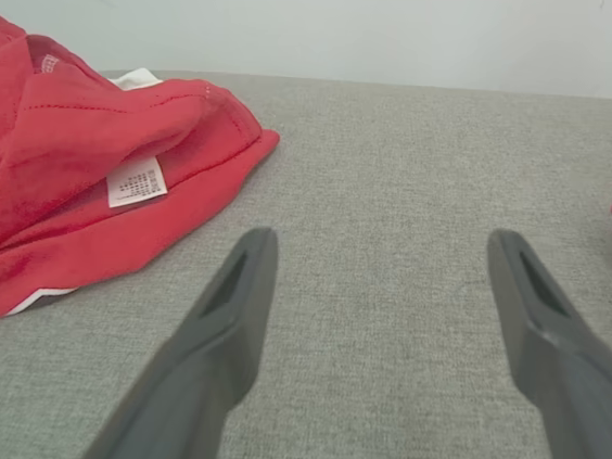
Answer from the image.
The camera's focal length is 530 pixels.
Point (594, 438) is at a depth of 64 millimeters.
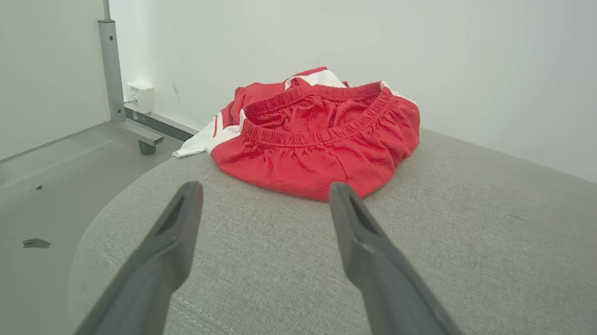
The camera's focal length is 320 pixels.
Point (244, 271) is at a depth of 247 millimeters.
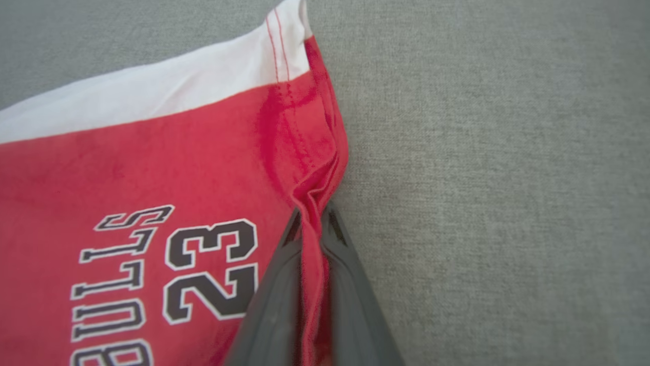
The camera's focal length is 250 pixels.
Point (588, 35) is at a depth of 123 millimeters.
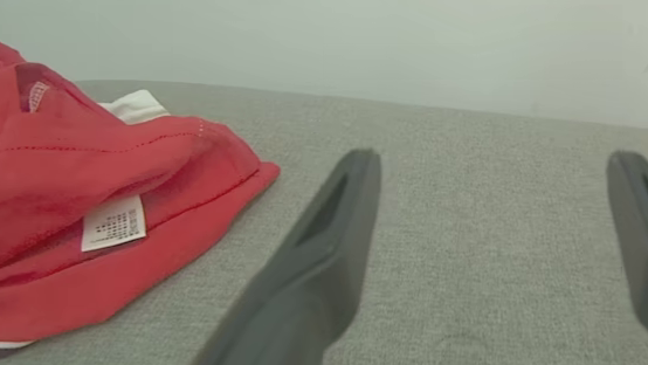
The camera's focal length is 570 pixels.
Point (404, 309) is at a depth of 261 millimeters.
